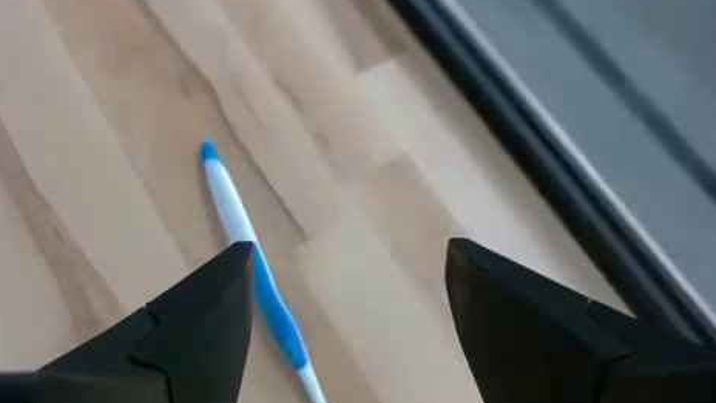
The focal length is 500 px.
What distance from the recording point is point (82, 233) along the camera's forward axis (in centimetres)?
22.7

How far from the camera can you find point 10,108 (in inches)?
9.37

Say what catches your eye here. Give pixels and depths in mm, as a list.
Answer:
- white-blue toothbrush [267,295]: 231 mm

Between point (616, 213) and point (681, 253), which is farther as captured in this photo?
point (681, 253)

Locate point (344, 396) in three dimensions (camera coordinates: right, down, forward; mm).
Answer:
(-7, 87, 231)

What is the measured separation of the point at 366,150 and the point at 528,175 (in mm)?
93

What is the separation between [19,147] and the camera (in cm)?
23.3

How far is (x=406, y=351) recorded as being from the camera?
0.244 m

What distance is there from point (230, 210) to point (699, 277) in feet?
4.657

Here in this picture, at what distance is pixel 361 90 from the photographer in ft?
0.944

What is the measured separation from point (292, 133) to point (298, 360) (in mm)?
116

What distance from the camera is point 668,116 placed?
58.92 inches

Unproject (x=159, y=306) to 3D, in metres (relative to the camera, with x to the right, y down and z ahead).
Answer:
(-0.030, 0.016, 0.074)

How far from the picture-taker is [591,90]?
147.0 cm

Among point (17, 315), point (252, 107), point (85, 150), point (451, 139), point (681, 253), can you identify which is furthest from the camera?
point (681, 253)

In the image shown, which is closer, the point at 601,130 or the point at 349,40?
the point at 349,40

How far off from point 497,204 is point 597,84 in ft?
4.554

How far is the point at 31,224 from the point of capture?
22.2cm
